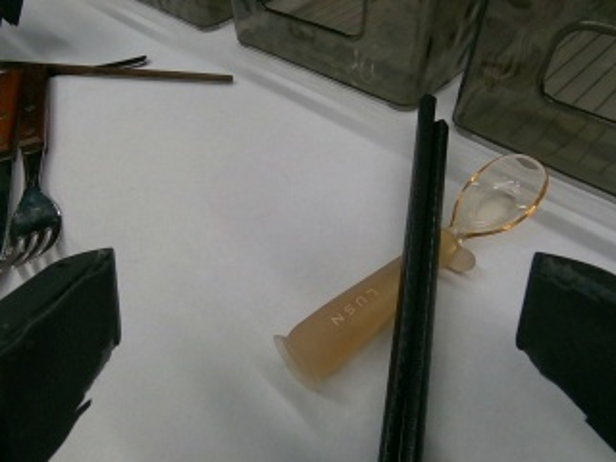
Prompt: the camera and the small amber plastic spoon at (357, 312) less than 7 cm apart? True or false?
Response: False

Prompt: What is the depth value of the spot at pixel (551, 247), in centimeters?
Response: I'd say 17.0 cm.

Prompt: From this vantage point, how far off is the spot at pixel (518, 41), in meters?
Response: 0.173 m.

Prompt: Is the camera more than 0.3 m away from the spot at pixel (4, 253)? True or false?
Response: False

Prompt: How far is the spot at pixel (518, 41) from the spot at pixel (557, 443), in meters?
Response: Straight line: 0.145 m.

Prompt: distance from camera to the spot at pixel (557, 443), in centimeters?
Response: Somewhere near 12.5 cm.

